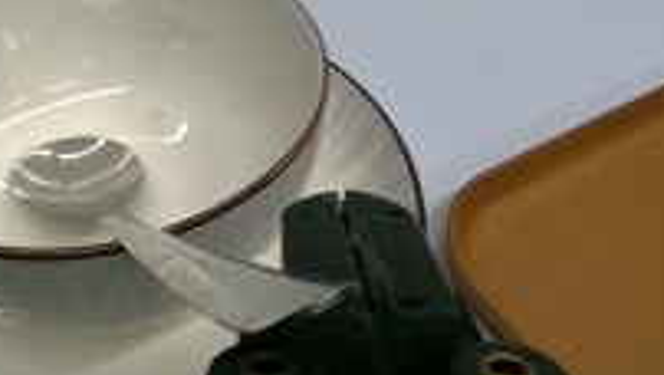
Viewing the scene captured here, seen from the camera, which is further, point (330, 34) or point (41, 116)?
point (330, 34)

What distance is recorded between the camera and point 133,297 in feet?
0.464

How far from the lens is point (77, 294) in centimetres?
13.5

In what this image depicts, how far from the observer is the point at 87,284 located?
13.3cm

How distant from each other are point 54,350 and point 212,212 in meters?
0.077

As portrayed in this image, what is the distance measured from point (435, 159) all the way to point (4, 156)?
0.472 feet

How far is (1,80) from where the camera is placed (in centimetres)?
19.2

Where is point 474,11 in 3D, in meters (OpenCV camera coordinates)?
(0.063, -0.079, 0.326)

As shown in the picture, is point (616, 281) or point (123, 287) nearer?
point (123, 287)

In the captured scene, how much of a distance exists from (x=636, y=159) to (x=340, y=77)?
0.114 meters

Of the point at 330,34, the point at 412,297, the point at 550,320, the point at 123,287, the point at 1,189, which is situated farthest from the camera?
the point at 330,34

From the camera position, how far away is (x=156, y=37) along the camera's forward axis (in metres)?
0.207

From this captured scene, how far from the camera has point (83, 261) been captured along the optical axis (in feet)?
0.416

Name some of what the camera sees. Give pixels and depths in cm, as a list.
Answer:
- metal spoon (80, 172): 19.5 cm
- white bowl (212, 60): 20.4 cm

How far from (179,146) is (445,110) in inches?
4.39

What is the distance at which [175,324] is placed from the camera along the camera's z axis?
18.7cm

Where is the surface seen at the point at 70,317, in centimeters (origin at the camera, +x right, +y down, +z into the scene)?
(-5.4, 2.7, 14.2)

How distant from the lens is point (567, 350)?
20.4cm
